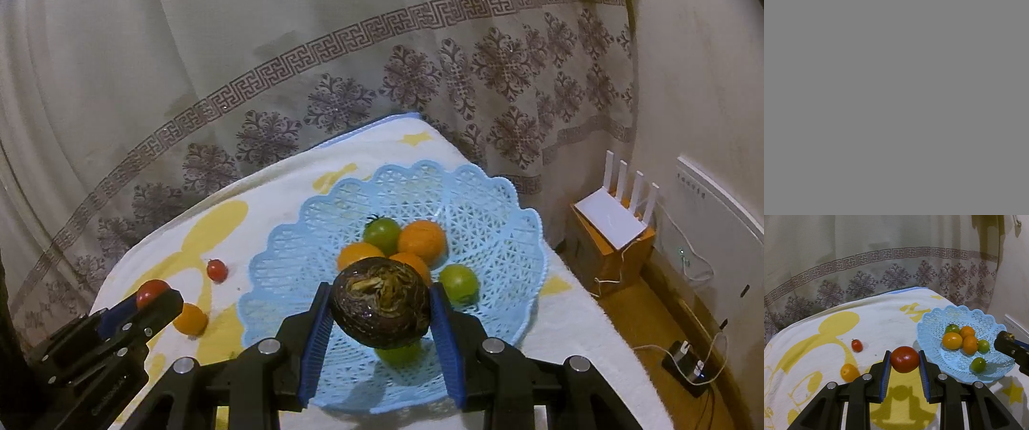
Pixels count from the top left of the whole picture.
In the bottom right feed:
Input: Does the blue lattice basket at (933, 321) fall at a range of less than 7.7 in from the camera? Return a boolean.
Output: false
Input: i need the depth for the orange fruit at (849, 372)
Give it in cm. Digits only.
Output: 19.0
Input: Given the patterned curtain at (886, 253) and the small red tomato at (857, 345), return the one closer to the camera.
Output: small red tomato
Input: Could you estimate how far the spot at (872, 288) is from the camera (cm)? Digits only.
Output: 52.2
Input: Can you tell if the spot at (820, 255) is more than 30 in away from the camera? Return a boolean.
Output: false
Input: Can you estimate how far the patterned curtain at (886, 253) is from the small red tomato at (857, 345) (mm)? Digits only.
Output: 393
